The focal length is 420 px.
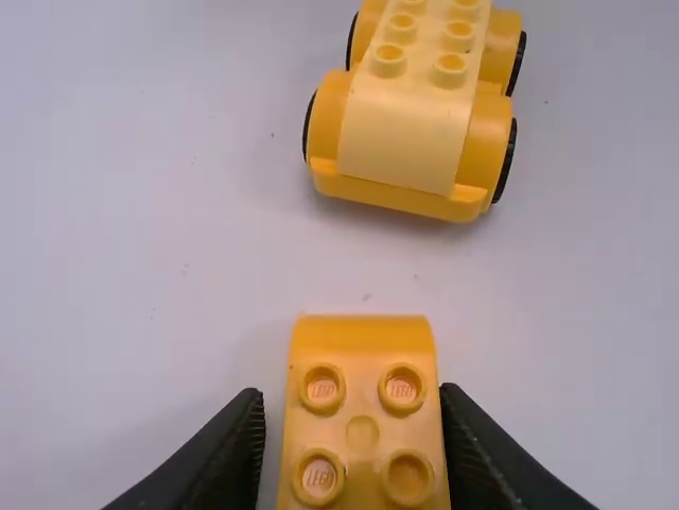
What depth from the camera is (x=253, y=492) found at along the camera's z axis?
0.084 m

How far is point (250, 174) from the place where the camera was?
0.478 ft

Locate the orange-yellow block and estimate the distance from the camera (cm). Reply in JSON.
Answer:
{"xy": [363, 434], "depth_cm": 8.2}

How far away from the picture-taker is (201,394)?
0.106 m

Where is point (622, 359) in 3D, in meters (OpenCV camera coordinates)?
(0.074, 0.027, 0.110)

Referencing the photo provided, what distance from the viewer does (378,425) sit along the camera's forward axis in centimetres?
8.2

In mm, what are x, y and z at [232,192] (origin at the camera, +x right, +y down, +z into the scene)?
(-40, -23, 141)

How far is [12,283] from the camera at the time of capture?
12.3 cm

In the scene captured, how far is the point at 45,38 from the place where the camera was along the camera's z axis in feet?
0.622

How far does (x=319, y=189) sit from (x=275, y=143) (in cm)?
3.9

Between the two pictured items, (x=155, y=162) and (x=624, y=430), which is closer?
(x=624, y=430)

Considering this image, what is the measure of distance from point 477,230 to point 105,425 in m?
0.118

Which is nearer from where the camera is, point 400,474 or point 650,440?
point 400,474

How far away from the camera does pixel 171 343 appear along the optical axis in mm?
113

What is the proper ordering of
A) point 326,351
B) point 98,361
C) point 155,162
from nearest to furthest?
point 326,351 < point 98,361 < point 155,162

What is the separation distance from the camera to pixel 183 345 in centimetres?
11.3

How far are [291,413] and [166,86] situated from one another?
0.491ft
